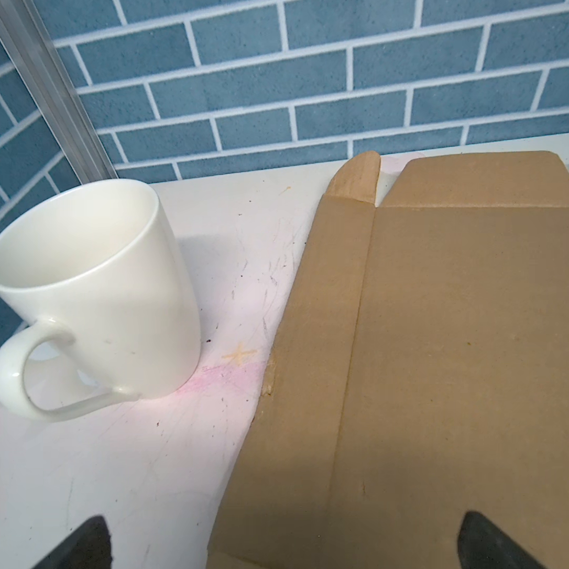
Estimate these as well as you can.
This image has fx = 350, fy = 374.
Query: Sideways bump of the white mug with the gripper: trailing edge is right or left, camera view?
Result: right
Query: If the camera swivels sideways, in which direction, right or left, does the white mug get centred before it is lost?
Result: left
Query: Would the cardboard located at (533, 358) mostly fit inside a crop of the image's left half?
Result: no
